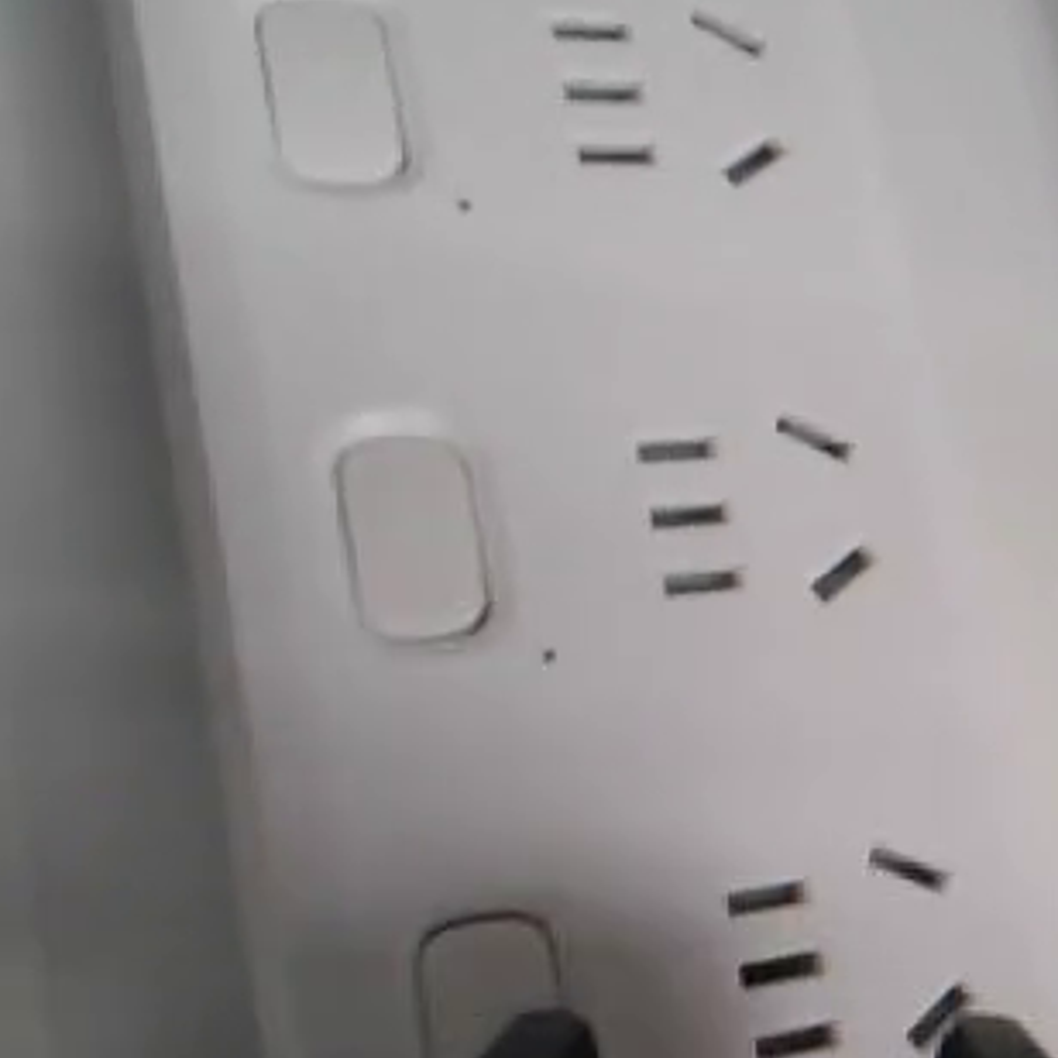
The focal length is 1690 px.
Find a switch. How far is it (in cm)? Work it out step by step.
Pixel: (472, 973)
Endpoints: (417, 1011), (561, 979)
Apparent size = sqrt((561 - 417)^2 + (1011 - 979)^2) = 148 px
Real size ≈ 1.2 cm
Depth = focal length * real size / apparent size = 1690 * 1.2 / 148 = 13.7 cm
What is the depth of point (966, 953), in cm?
15.6
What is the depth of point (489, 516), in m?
0.148
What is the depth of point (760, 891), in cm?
15.0
